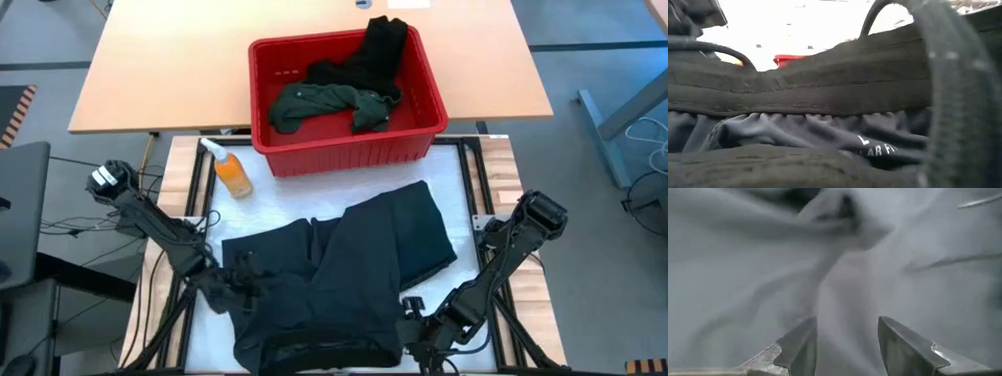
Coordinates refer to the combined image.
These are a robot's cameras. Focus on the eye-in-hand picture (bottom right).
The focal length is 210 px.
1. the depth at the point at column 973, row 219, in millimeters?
284 millimeters
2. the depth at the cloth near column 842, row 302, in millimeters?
199 millimeters
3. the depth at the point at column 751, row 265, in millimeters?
201 millimeters
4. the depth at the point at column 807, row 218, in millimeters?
223 millimeters
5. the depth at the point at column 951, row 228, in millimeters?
270 millimeters
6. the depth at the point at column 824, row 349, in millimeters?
174 millimeters
